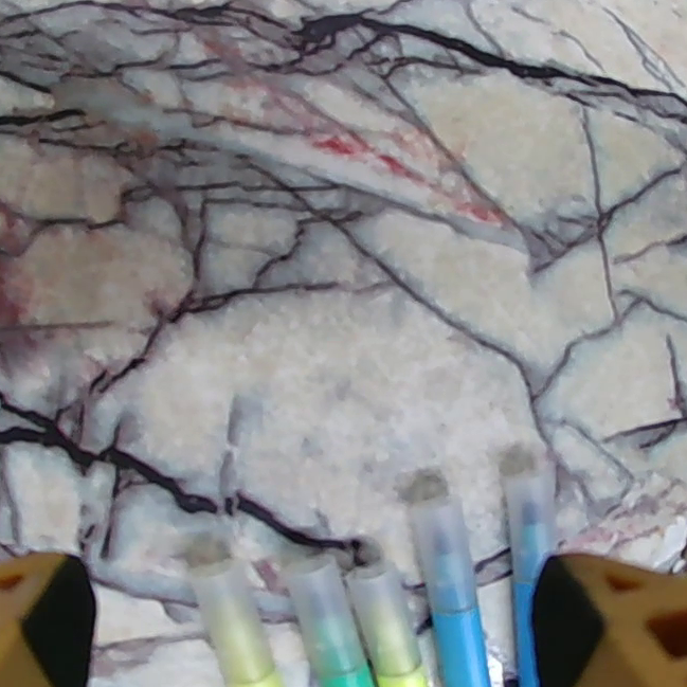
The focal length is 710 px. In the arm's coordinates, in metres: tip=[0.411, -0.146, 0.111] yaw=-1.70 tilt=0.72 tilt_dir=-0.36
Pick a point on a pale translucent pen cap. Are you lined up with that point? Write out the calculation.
Pale translucent pen cap: pixel (230, 612)
Spot straight below the gripper: (206, 488)
Offset right in the image ≈ 0.006 m
Offset up in the image ≈ -0.036 m
Image right, in the arm's axes = (cos(yaw), sin(yaw)) = (cos(-1.70), sin(-1.70)) = (-0.129, -0.992)
Image up, in the arm's axes = (-sin(yaw), cos(yaw)) = (0.992, -0.129)
Move = offset right × image right + offset up × image up = 0.006 × (-0.129, -0.992) + (-0.036) × (0.992, -0.129) = (-0.036, -0.001) m
Target = tip + move = (0.411, -0.146) + (-0.036, -0.001) = (0.375, -0.147) m
Distance to move = √((-0.036)² + (-0.001)²) = 0.036 m
Lined up (within 0.02 m)? 0.036 ≥ 0.02, so no
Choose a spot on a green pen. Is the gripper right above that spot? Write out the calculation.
Green pen: pixel (314, 582)
Spot straight below the gripper: (206, 488)
Offset right in the image ≈ 0.029 m
Offset up in the image ≈ -0.028 m
Image right, in the arm's axes = (cos(yaw), sin(yaw)) = (cos(-1.70), sin(-1.70)) = (-0.129, -0.992)
Image up, in the arm's axes = (-sin(yaw), cos(yaw)) = (0.992, -0.129)
Move = offset right × image right + offset up × image up = 0.029 × (-0.129, -0.992) + (-0.028) × (0.992, -0.129) = (-0.032, -0.025) m
Target = tip + move = (0.411, -0.146) + (-0.032, -0.025) = (0.379, -0.171) m
Distance to move = √((-0.032)² + (-0.025)²) = 0.041 m
Lined up (within 0.02 m)? 0.041 ≥ 0.02, so no
